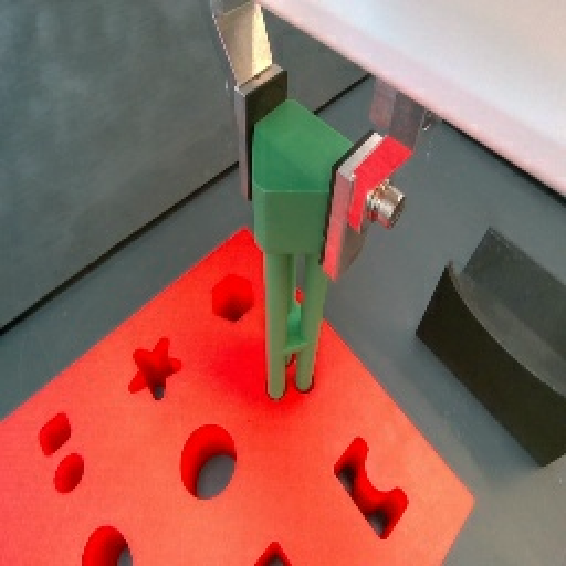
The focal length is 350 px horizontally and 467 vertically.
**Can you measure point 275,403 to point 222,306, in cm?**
Measured in 3D, the distance from point 275,403 to point 222,306 is 9.1 centimetres.

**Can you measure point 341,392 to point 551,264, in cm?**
Measured in 3D, the distance from point 341,392 to point 551,264 is 27.0 centimetres.

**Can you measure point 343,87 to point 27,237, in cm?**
Measured in 3D, the distance from point 343,87 to point 27,237 is 40.9 centimetres.

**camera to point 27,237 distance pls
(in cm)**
Point 27,237 appears at a camera distance of 32.1 centimetres.

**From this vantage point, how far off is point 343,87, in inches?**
Point 343,87 has a depth from the camera of 19.2 inches.

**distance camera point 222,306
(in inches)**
From where the picture was taken, point 222,306 is about 11.7 inches away.

